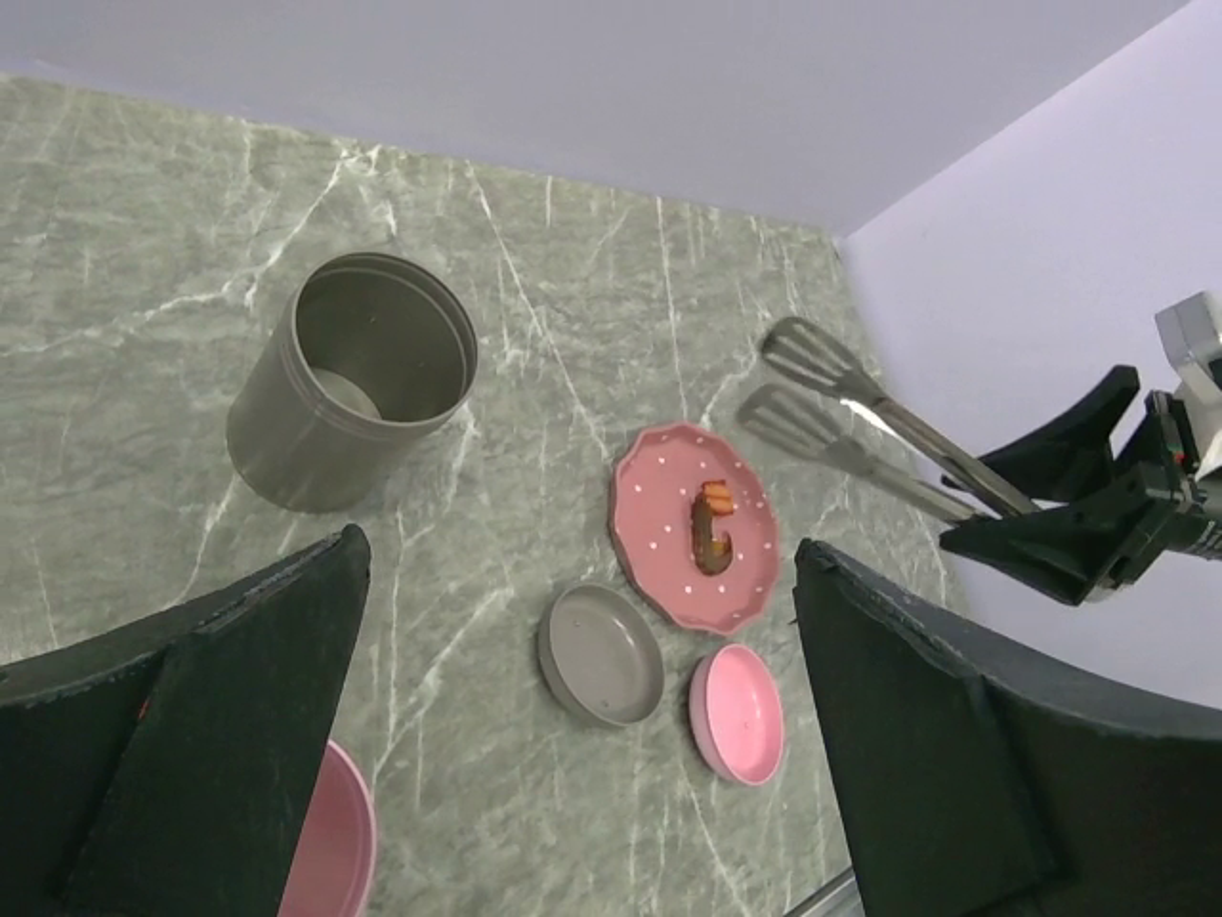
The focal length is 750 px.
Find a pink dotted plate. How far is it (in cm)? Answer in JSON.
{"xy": [669, 463], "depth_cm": 69.5}
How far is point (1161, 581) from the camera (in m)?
0.821
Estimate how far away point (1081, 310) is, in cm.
86.2
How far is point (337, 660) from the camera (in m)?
0.134
